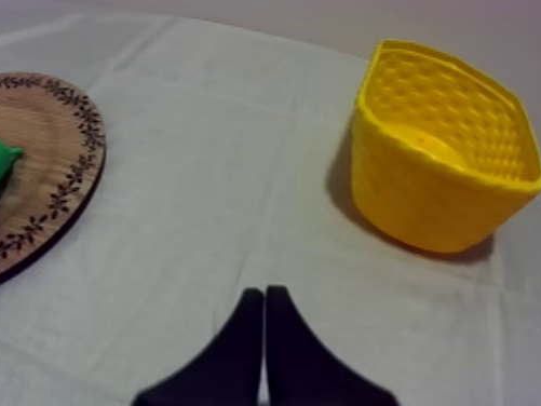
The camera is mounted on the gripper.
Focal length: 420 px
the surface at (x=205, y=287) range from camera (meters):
0.298
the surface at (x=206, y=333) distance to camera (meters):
0.274
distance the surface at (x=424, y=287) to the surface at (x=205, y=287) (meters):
0.181
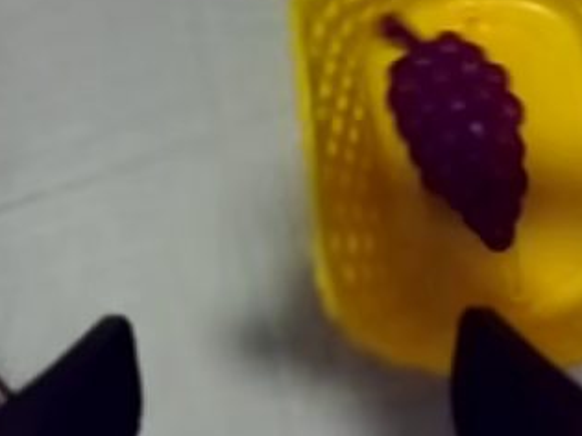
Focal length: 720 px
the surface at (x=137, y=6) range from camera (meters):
0.435
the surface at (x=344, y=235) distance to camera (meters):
0.304
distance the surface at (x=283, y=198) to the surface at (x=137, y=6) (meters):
0.158
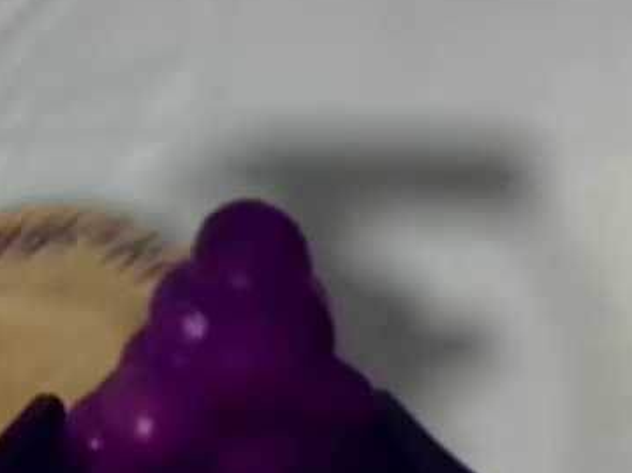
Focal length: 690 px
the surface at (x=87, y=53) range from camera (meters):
0.391
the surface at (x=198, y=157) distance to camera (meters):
0.375
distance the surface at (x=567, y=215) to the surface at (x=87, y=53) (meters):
0.294
